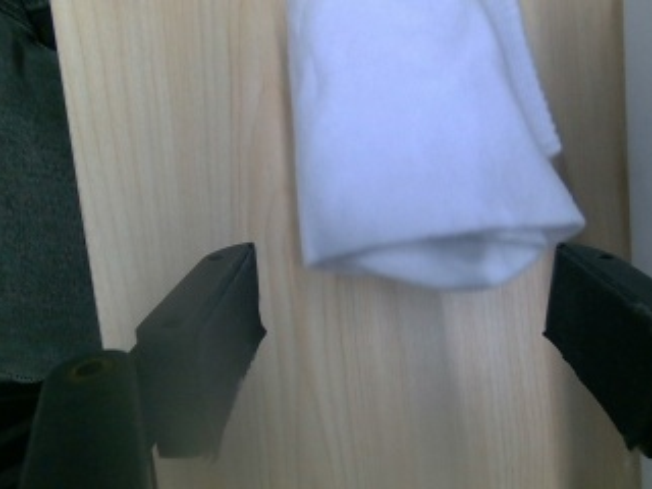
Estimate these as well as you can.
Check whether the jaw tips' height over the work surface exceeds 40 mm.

yes

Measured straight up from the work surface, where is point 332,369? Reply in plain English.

It's 0 mm up.

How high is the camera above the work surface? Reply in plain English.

It's 163 mm up.

